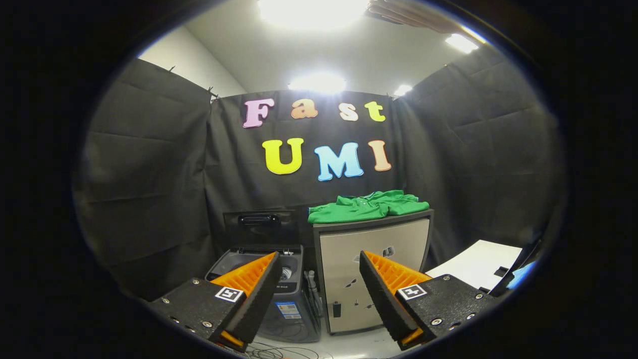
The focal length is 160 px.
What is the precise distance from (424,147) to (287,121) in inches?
44.35

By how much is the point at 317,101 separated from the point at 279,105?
341 mm

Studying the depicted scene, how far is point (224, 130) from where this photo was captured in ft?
3.645

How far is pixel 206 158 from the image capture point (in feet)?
3.350

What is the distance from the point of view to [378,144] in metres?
1.297

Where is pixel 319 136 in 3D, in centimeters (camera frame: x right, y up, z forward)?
(0.5, 39.6, 128.2)

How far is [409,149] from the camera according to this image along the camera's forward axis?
1232 millimetres

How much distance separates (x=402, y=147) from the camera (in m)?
1.300

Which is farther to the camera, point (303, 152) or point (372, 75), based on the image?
point (372, 75)

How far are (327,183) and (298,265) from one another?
30.08 inches

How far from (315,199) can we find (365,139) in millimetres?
696

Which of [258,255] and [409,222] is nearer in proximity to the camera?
[409,222]

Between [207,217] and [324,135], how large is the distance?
1.152 metres

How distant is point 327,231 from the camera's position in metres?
0.445

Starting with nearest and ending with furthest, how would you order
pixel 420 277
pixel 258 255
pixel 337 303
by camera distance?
pixel 420 277 < pixel 337 303 < pixel 258 255

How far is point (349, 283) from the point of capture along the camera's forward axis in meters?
0.451

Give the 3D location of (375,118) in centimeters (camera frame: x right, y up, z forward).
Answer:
(51.6, 64.5, 136.0)

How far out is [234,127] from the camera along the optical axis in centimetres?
112.8

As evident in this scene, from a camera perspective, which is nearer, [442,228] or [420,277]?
[420,277]

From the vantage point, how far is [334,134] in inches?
50.65

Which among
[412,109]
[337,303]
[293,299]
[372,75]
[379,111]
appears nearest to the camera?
[293,299]

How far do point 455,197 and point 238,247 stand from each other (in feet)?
4.321

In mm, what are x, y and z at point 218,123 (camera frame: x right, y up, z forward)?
(-814, 526, 1087)
